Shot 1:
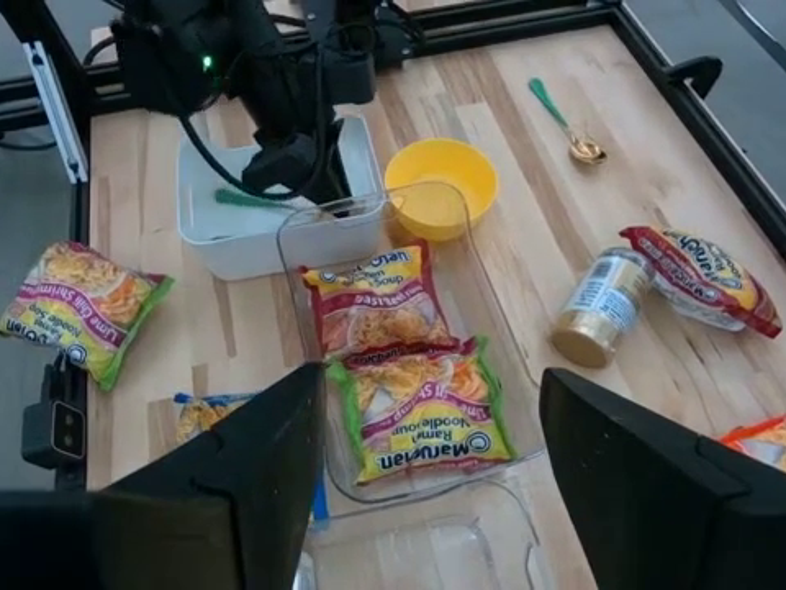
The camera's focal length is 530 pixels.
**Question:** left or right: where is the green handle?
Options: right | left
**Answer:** right

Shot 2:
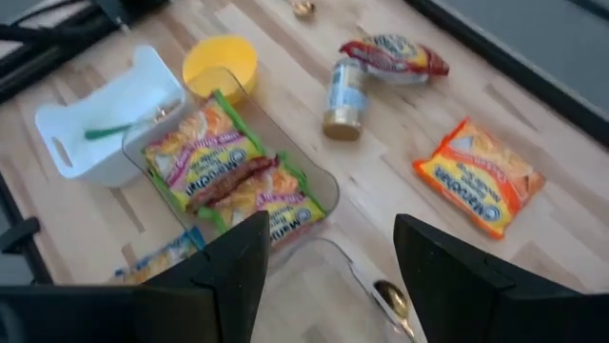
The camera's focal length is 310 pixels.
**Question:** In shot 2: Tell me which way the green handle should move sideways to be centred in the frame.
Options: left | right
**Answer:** right

